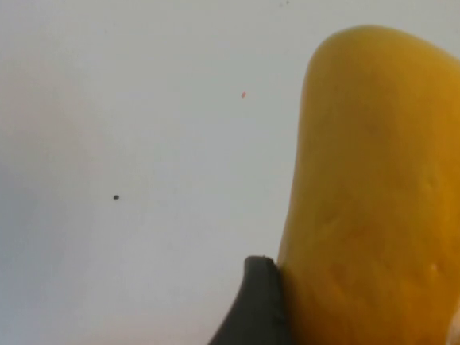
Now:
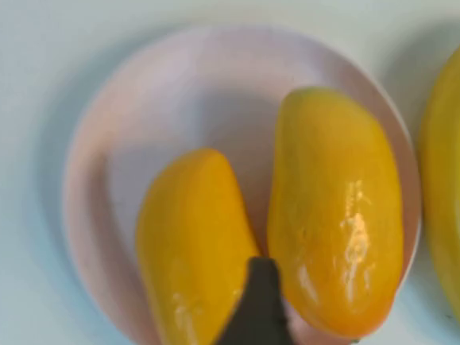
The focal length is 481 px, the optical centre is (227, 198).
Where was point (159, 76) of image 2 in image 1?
out of view
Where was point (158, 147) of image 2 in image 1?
out of view
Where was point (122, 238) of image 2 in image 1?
out of view
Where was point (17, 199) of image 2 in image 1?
out of view
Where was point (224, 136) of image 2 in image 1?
out of view
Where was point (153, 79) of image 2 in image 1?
out of view
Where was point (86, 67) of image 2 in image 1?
out of view
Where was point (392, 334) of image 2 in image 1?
out of view
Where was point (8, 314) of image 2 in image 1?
out of view
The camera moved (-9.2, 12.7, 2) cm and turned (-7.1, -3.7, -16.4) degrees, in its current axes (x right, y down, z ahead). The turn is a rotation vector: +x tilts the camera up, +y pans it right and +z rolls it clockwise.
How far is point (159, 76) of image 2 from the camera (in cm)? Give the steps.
In image 1: out of view, so can't triangulate
Estimated depth ≈ 25.1 cm
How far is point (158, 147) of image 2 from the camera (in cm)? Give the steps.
In image 1: out of view, so can't triangulate
Estimated depth ≈ 26.8 cm
